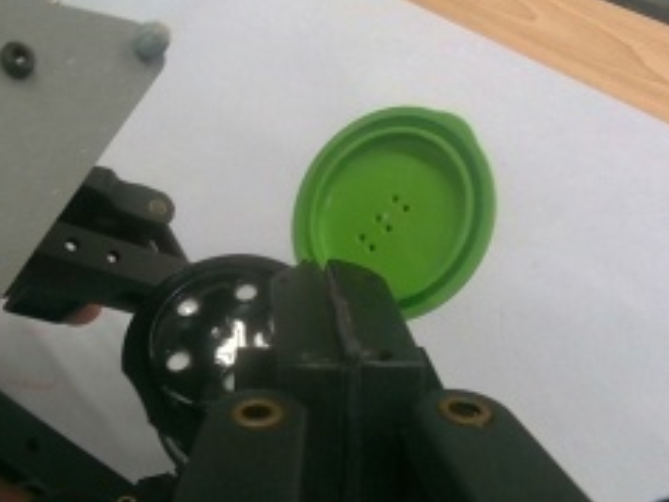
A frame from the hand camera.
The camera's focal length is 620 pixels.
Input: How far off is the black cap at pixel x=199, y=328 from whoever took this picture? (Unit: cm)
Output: Maybe 11.5 cm.
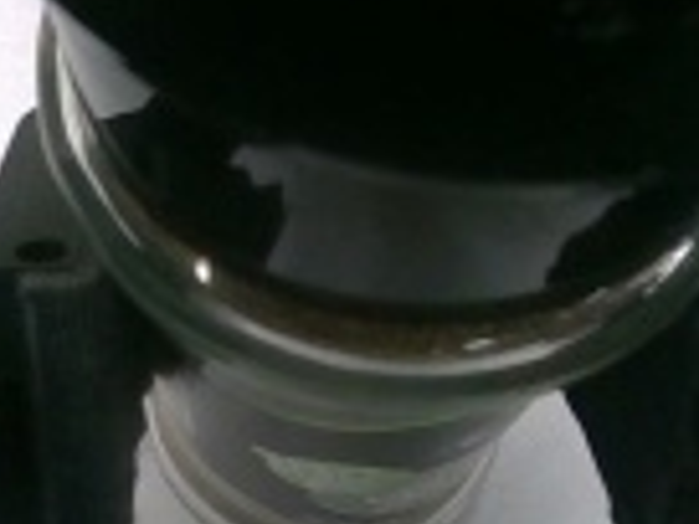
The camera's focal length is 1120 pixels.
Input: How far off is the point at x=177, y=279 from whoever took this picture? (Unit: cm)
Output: Maybe 5.4 cm.
